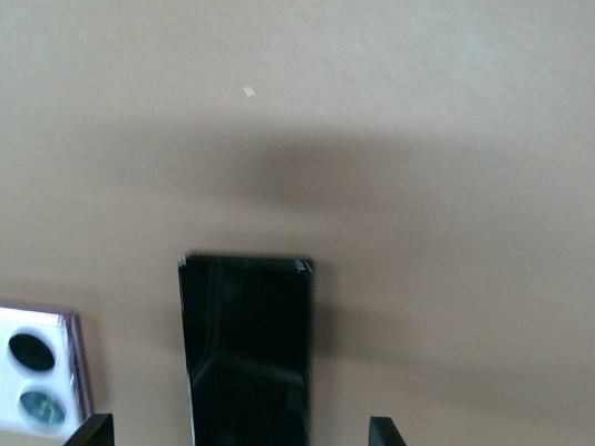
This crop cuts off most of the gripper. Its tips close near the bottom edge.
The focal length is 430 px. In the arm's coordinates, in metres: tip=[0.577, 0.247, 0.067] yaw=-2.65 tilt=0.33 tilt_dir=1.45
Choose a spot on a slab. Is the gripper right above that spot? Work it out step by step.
Slab: pixel (246, 375)
Going straight down, the gripper lands at: (272, 342)
Offset right in the image: about -0.014 m
Offset up in the image: about -0.021 m
Image right, in the arm's axes = (cos(yaw), sin(yaw)) = (cos(-2.65), sin(-2.65)) = (-0.882, -0.472)
Image up, in the arm's axes = (-sin(yaw), cos(yaw)) = (0.472, -0.882)
Move = offset right * image right + offset up * image up = -0.014 * (-0.882, -0.472) + (-0.021) * (0.472, -0.882) = (0.002, 0.025) m
New position = tip + move = (0.577, 0.247) + (0.002, 0.025) = (0.579, 0.272) m
Distance to move = sqrt(0.002^2 + 0.025^2) = 0.025 m
Lined up (within 0.02 m)? 0.025 >= 0.02, so no
